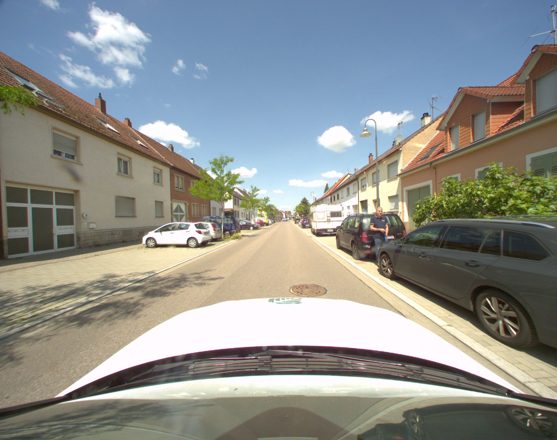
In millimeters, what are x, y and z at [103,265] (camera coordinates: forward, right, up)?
(7473, -6399, -1648)

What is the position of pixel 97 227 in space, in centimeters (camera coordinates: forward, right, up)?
(1315, -1164, -55)

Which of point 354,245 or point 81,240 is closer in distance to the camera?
point 354,245

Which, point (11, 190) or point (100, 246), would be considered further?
point (100, 246)

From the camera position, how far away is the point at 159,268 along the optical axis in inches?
276

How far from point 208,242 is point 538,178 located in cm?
1546

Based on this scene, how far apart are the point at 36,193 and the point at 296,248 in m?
13.1

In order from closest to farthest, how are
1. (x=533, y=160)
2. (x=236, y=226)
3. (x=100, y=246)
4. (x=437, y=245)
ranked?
(x=437, y=245) < (x=533, y=160) < (x=100, y=246) < (x=236, y=226)

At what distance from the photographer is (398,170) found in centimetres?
1717

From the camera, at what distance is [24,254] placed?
9607 millimetres

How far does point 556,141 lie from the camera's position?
697cm

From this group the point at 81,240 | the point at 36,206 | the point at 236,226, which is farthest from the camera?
the point at 236,226

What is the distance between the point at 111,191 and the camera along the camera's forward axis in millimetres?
14225

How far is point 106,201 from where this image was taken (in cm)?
1377

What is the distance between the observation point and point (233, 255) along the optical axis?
9.30 meters

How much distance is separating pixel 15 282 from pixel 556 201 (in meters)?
15.2

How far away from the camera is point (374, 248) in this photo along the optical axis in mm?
6536

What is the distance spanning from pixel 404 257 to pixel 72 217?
54.9ft

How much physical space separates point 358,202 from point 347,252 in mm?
20343

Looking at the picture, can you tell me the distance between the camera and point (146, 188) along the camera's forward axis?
59.0ft

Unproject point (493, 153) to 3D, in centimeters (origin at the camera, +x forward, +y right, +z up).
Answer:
(911, 923, 281)

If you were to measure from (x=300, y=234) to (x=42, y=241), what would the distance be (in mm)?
16852

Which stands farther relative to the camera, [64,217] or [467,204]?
[64,217]
